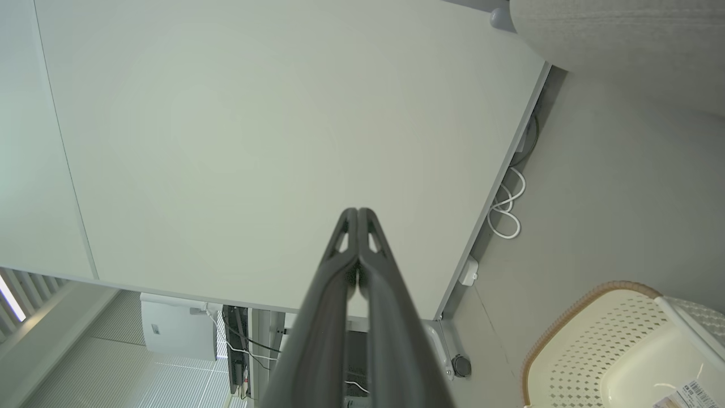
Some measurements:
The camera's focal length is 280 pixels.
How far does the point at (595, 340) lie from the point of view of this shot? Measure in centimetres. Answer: It's about 41.4 cm away.
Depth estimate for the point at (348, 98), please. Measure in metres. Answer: Roughly 0.661 m from the viewpoint.
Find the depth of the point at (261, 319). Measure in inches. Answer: Approximately 46.6 in.
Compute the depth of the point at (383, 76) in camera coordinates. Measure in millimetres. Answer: I'd say 640 mm.
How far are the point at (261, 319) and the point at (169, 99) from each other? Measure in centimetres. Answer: That's roughly 92.2 cm.
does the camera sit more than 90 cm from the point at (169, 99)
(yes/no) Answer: no
